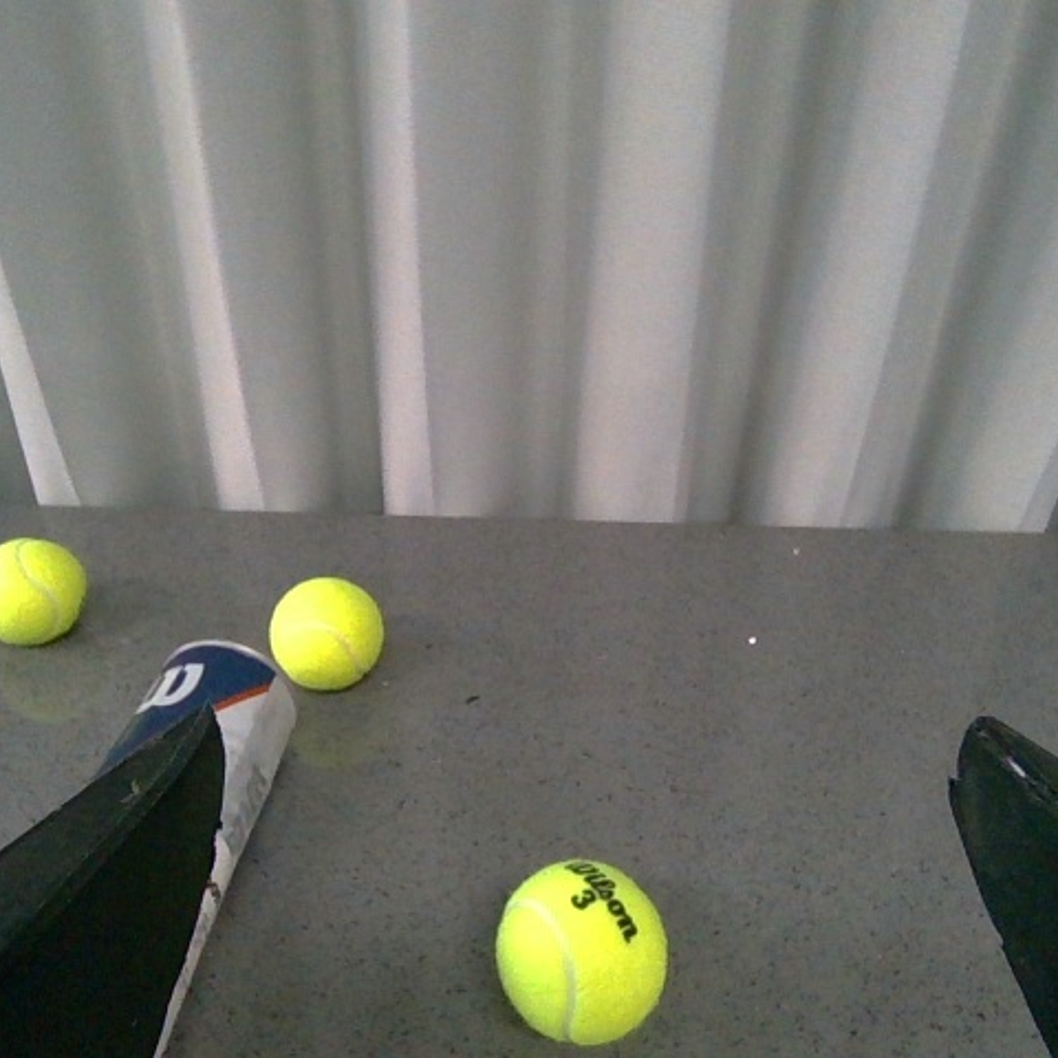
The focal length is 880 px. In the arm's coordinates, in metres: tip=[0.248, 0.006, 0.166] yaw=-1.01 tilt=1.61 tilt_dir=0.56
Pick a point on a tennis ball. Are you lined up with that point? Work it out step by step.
Tennis ball: pixel (580, 951)
Spot straight below the gripper: below the picture
Gap right in the picture ≈ 0.016 m
Gap up in the picture ≈ 0.134 m
Picture right, in the arm's axes = (cos(yaw), sin(yaw)) = (cos(-1.01), sin(-1.01)) = (0.532, -0.847)
Picture up, in the arm's axes = (-sin(yaw), cos(yaw)) = (0.847, 0.532)
Move = gap right × picture right + gap up × picture up = 0.016 × (0.532, -0.847) + 0.134 × (0.847, 0.532) = (0.122, 0.058) m
Target = tip + move = (0.248, 0.006) + (0.122, 0.058) = (0.370, 0.064) m
Length of the move = √(0.122² + 0.058²) = 0.135 m
Lined up (within 0.02 m)? 0.135 ≥ 0.02, so no
